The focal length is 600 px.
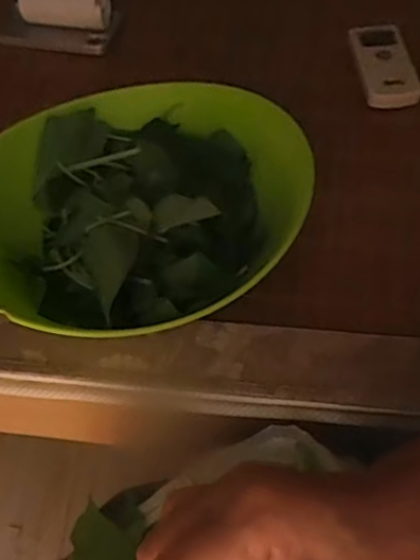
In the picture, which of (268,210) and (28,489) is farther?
(28,489)

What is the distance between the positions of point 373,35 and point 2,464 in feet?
2.60

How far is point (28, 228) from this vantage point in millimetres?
533

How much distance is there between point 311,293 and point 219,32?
35.4cm

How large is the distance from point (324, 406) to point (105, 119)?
0.33 metres

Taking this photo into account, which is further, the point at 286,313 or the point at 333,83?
the point at 333,83

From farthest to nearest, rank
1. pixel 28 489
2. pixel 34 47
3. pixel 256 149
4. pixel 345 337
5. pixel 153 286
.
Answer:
pixel 28 489
pixel 34 47
pixel 256 149
pixel 345 337
pixel 153 286

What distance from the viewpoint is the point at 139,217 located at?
1.554 ft

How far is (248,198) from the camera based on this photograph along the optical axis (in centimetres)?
50.0

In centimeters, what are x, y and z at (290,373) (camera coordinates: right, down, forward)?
(6.5, 7.8, 47.3)

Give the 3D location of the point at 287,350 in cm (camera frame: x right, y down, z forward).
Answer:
(6.5, 6.1, 48.8)

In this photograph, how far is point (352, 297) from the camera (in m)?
0.52

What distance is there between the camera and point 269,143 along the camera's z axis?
0.54m

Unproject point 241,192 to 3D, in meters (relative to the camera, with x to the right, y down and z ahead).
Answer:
(0.026, -0.067, 0.503)

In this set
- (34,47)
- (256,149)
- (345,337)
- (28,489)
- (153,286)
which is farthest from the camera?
(28,489)

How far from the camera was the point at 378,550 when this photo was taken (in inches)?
8.08

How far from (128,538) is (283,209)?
0.948 ft

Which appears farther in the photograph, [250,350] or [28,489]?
[28,489]

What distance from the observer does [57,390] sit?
1.653 ft

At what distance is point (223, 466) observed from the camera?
1.494 feet

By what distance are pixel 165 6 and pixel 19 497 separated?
70.2 cm

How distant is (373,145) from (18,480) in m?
0.70

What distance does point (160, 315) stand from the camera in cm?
42.3
